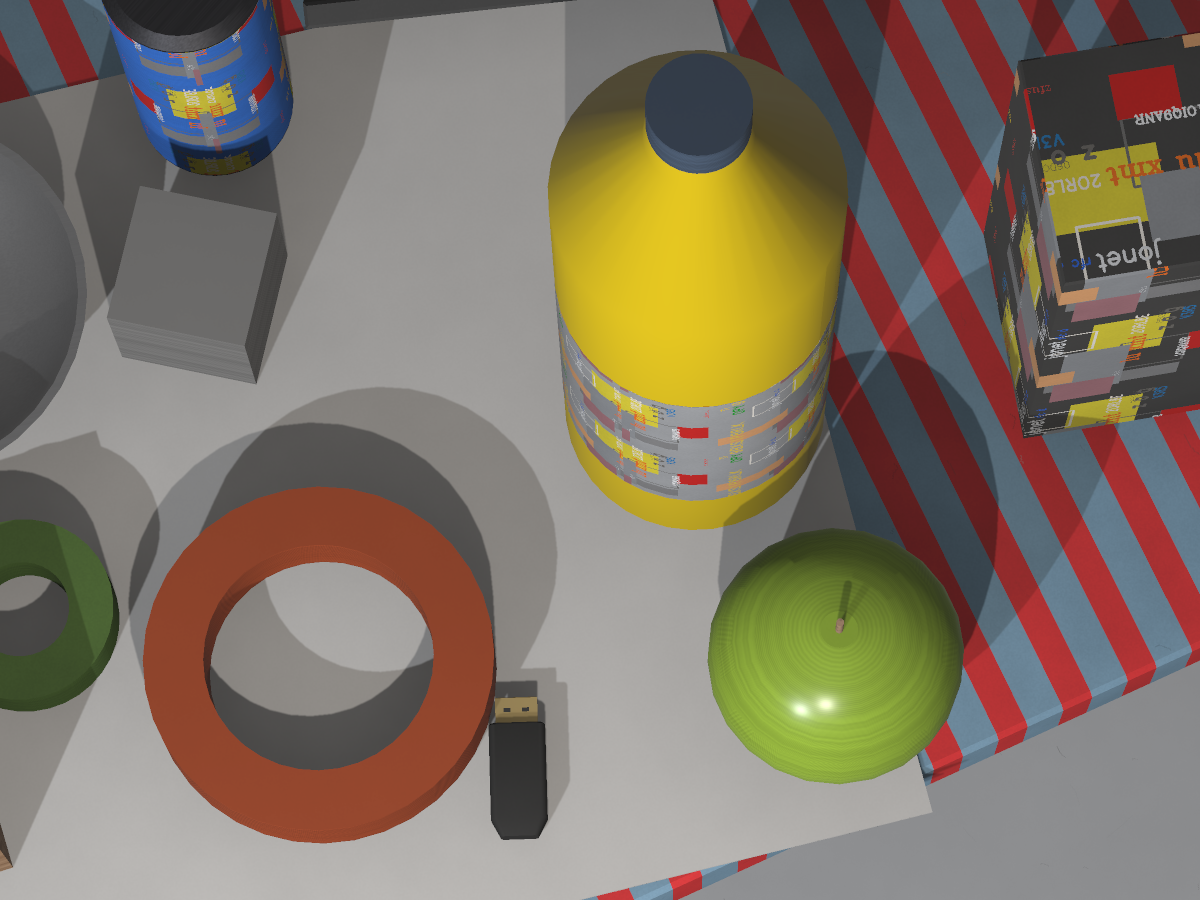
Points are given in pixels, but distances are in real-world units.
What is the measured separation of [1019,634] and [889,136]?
0.591ft

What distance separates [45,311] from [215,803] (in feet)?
0.589

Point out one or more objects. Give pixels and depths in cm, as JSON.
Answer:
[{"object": "bottle", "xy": [696, 284], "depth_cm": 140.7}]

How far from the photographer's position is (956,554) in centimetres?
164.5

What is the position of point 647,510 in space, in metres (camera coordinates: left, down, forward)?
(-0.016, 0.020, 1.634)

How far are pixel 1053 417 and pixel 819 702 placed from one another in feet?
0.470

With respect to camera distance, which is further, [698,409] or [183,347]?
[183,347]

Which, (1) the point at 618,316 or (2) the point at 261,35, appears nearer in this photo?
(1) the point at 618,316

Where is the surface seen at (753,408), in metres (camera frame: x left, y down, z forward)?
(-0.047, -0.013, 1.512)

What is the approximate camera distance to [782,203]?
1400mm

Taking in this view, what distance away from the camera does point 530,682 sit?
1.634 meters

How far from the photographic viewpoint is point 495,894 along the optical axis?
5.302ft

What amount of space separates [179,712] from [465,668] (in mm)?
95

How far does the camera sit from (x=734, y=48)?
169.2cm

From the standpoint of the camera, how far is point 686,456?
5.099 ft

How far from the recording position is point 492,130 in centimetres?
168.5

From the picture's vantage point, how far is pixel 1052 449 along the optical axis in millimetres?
1654

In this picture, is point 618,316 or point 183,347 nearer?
point 618,316
